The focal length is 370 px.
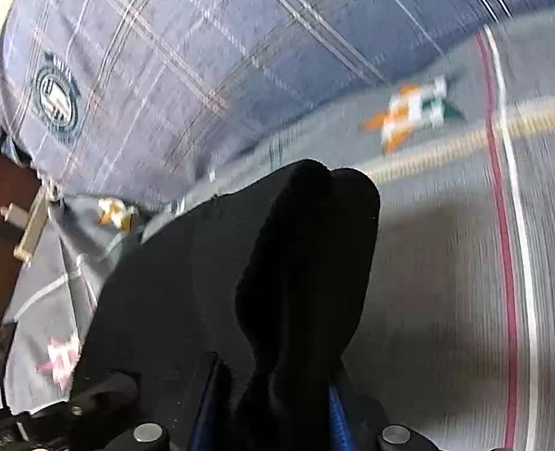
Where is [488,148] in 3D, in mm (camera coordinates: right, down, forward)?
(134, -52, 206)

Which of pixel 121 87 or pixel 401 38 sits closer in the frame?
pixel 401 38

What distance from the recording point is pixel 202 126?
1.528 feet

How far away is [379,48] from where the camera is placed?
1.104 ft

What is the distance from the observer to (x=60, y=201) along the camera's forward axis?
654 mm

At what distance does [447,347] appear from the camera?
172mm

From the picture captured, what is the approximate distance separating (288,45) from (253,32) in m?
0.039

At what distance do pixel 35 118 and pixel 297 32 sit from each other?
1.671 ft

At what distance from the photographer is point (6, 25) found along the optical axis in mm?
454

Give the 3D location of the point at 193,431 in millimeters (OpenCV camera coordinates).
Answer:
(-22, 53, 83)

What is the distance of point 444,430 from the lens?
15.1 cm

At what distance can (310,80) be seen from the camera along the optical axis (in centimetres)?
38.4

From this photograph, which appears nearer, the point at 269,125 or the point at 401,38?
the point at 401,38

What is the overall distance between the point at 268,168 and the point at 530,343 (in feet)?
1.017

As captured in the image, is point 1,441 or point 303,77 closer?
point 1,441

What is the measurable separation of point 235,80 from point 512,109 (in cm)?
29.9

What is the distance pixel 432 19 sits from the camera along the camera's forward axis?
0.294 m

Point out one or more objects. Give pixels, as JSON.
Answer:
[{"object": "pants", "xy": [260, 298]}]
